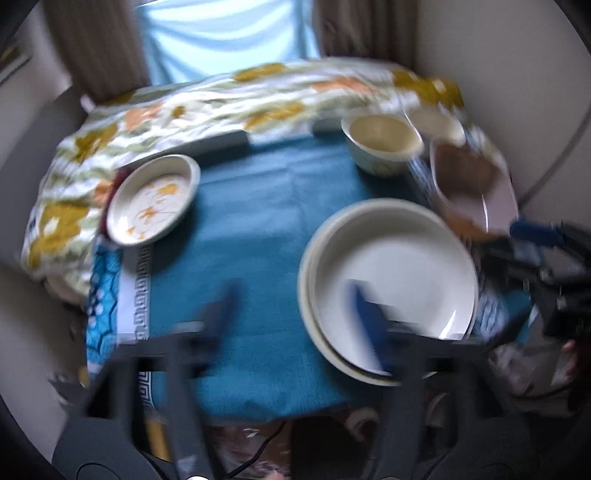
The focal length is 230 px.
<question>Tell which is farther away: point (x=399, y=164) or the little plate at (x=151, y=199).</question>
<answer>little plate at (x=151, y=199)</answer>
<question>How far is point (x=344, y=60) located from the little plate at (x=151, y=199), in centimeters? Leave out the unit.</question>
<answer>127.7</answer>
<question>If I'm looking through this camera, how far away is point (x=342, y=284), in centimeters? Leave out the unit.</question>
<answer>24.5</answer>
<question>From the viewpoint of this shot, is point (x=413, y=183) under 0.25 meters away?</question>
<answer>no</answer>
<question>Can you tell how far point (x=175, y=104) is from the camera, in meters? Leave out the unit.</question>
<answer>0.832</answer>
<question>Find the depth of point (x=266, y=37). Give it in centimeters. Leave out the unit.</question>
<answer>107.3</answer>
